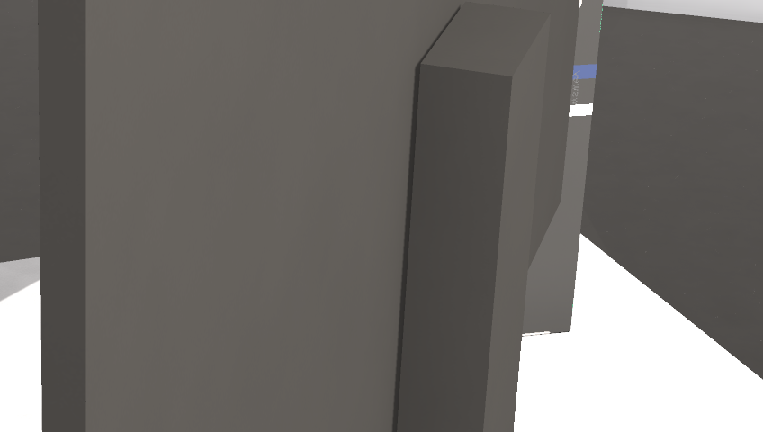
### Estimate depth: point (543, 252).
approx. 41.5 in

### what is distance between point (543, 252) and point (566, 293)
approx. 1.1 in

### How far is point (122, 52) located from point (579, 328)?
approx. 28.7 in

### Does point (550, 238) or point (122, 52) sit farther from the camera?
point (550, 238)

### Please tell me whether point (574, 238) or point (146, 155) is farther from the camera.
point (574, 238)

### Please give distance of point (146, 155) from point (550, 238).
approx. 26.5 in

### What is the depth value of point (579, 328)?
approx. 42.6 in

